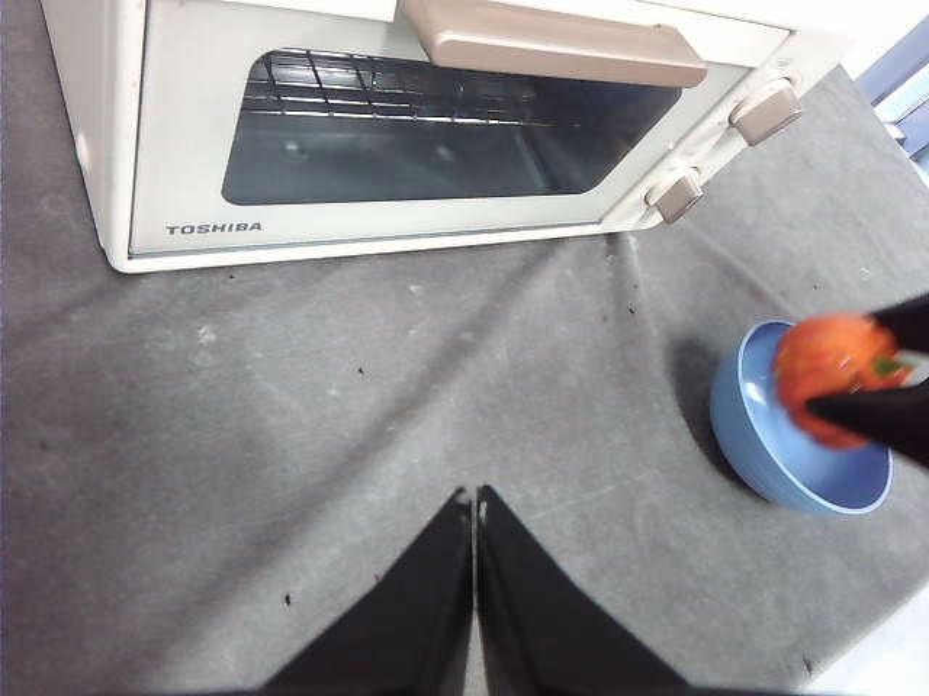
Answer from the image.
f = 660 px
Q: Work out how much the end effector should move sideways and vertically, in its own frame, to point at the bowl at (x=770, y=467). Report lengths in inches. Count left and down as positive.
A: -7.2, 5.6
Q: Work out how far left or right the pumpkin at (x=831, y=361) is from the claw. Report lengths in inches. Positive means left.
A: -7.5
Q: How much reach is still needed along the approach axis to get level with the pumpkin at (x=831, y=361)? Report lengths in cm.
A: 21.3
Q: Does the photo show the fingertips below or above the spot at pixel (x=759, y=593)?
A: above
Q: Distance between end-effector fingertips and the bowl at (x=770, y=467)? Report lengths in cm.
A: 33.7
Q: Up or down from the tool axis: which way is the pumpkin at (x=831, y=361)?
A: down
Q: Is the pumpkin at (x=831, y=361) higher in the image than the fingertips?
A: yes
